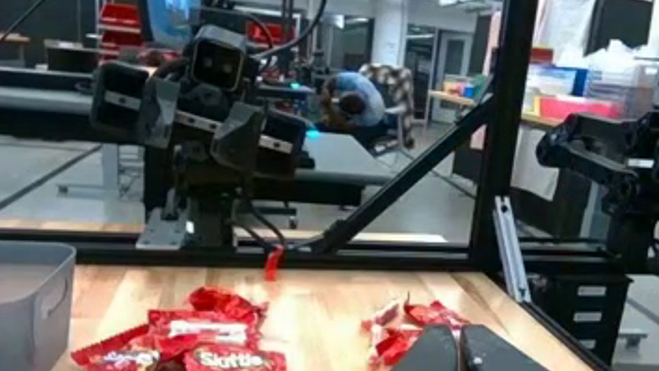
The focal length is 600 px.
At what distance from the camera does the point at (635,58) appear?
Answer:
Around 84.5 in.
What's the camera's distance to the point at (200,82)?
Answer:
Around 23.0 in.
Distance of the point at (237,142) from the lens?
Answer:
Around 22.0 in.
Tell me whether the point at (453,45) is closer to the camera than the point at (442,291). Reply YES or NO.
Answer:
NO.
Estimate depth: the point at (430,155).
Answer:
Around 30.2 in.
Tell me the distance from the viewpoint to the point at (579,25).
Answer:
Around 137.1 in.
